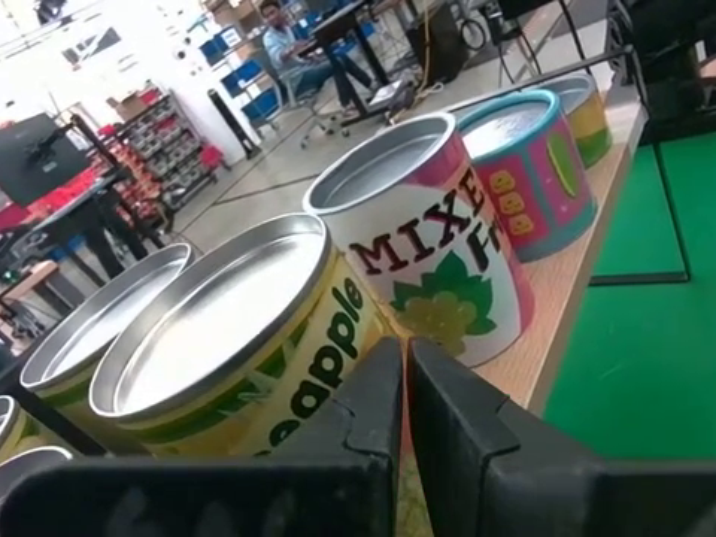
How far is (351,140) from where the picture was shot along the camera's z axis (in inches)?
161.93

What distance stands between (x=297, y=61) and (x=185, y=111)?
4.495ft

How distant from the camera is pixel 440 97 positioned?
379.2cm

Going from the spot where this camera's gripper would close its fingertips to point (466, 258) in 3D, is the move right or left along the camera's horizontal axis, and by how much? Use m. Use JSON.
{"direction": "right", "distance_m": 0.029}

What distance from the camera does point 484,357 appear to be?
7.50 inches

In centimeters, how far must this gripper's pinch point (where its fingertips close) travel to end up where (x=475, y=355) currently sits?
9.0

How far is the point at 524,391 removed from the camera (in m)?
0.17

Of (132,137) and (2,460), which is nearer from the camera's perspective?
(2,460)

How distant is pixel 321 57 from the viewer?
4.34m

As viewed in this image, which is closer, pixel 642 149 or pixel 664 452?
pixel 664 452

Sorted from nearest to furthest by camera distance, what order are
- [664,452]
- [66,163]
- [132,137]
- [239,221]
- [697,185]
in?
[664,452]
[697,185]
[66,163]
[239,221]
[132,137]

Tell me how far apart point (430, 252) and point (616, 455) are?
20.5 cm

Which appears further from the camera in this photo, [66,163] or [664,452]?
[66,163]

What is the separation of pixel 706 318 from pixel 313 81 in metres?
4.57

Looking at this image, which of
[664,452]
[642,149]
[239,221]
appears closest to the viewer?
[664,452]

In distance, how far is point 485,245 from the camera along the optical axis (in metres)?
0.18

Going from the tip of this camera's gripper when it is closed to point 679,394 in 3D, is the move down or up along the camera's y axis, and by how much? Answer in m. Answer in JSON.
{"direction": "down", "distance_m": 0.057}

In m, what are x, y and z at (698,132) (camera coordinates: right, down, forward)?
(0.337, -0.135, 0.474)

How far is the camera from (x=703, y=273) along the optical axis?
0.35m

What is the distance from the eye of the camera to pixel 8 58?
4159mm

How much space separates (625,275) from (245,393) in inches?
14.72

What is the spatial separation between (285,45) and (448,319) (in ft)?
15.11

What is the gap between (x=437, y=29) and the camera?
3.95 metres

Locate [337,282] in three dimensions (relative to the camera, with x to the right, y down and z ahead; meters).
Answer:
(-0.004, 0.003, 0.105)

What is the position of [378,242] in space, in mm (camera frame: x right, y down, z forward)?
(7, -9, 170)

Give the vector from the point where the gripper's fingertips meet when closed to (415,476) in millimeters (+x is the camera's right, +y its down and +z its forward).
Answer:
(3, 30, 5)

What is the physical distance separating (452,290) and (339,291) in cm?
8.4
